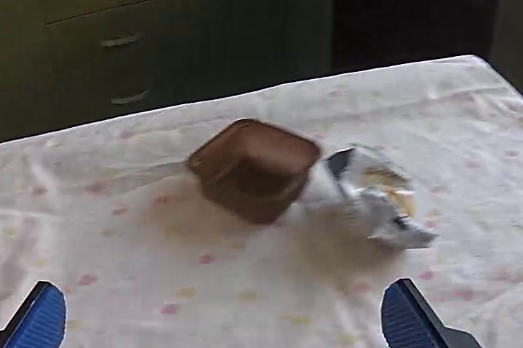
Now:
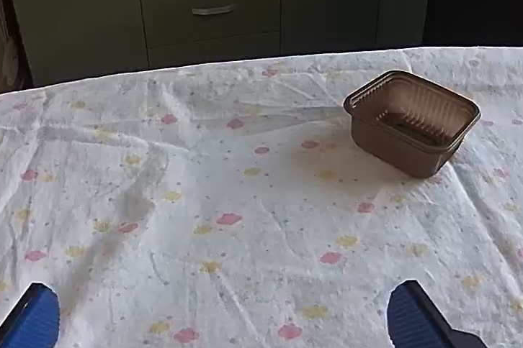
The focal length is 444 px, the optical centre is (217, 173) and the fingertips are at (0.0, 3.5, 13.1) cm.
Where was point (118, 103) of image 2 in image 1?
out of view
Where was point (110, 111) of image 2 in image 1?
out of view
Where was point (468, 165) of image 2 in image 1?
[316, 203]
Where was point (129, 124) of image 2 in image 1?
[5, 199]
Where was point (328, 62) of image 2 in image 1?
[182, 116]
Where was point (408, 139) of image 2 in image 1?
[244, 191]
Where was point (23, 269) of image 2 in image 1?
out of view
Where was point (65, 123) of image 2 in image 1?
out of view
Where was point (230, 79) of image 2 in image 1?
[91, 146]
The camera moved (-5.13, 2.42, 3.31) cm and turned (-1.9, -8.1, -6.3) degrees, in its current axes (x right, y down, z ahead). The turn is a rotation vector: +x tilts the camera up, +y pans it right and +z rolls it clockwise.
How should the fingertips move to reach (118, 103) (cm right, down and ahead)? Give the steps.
In image 1: out of view, so can't triangulate
Depth by eye: about 27.4 cm
Right of the camera: about -6.3 cm
Down from the camera: about -4.5 cm
Offset = (right, down, depth) - fingertips = (-6.3, -4.5, 27.4) - (0.0, 3.5, 13.1) = (-6.3, -8.0, 14.3) cm
Between the fingers? no
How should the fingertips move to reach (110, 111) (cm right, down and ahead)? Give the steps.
In image 1: out of view, so can't triangulate
Depth by eye: about 27.1 cm
Right of the camera: about -6.7 cm
Down from the camera: about -3.9 cm
Offset = (right, down, depth) - fingertips = (-6.7, -3.9, 27.1) - (0.0, 3.5, 13.1) = (-6.7, -7.4, 14.0) cm
Between the fingers? no
